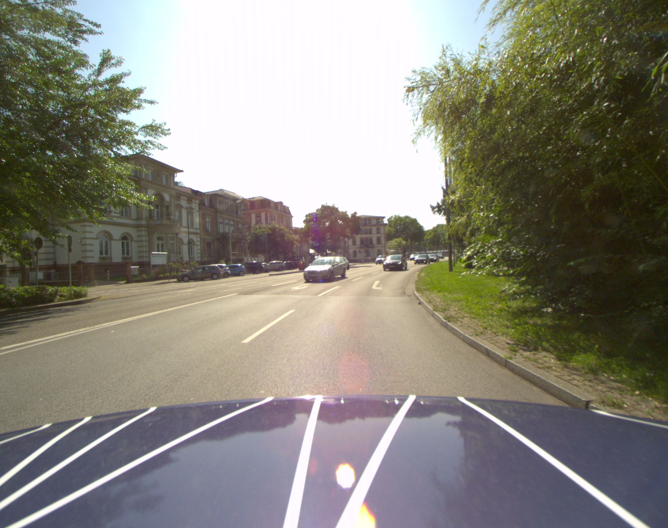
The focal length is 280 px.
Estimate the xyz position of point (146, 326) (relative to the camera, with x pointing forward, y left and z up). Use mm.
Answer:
(6999, 4923, -1630)

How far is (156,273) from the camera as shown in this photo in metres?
27.3

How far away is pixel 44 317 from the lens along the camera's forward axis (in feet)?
30.0

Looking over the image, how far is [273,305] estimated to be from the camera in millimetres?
9649

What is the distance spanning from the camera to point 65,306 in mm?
11104

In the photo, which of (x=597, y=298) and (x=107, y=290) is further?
(x=107, y=290)

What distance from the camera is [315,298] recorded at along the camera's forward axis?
10.6 m

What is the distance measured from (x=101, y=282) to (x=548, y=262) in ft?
106

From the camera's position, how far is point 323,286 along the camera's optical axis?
15.0m

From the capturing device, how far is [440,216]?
72.2 feet

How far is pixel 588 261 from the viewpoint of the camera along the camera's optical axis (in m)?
5.45

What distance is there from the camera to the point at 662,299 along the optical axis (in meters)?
4.13

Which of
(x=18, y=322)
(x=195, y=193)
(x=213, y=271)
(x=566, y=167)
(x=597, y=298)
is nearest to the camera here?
(x=566, y=167)

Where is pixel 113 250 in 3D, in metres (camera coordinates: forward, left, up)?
(28.38, 23.91, 1.47)

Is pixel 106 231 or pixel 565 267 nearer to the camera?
pixel 565 267

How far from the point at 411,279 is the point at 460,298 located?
942 centimetres

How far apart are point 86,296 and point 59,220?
3.84m

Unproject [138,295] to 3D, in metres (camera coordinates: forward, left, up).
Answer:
(14.93, 11.02, -1.77)

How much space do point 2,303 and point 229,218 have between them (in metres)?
41.8

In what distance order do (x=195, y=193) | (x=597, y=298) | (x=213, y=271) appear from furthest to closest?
(x=195, y=193) > (x=213, y=271) > (x=597, y=298)

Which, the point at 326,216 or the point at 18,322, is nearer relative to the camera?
the point at 18,322

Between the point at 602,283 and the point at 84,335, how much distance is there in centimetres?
1065

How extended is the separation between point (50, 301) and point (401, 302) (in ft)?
47.6
